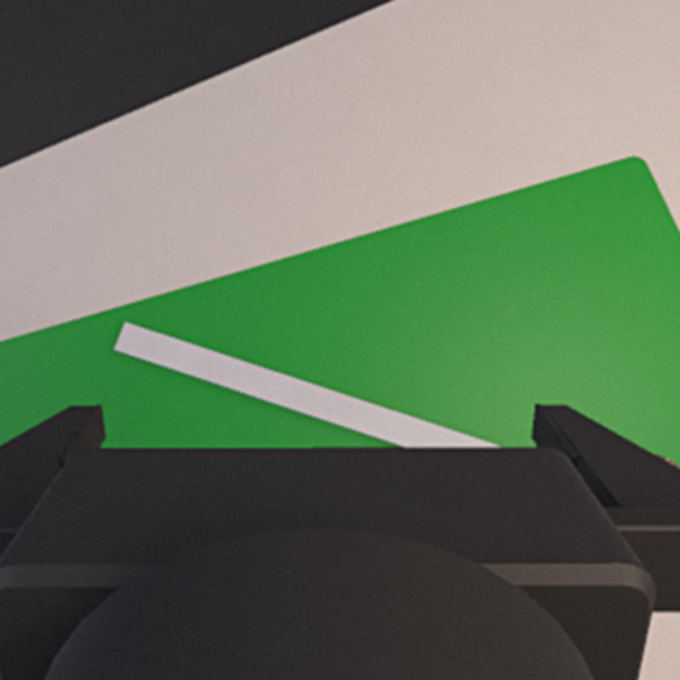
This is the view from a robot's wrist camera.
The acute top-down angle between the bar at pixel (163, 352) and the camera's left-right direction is 18°.
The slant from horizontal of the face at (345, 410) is 0°.
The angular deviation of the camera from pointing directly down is 10°.
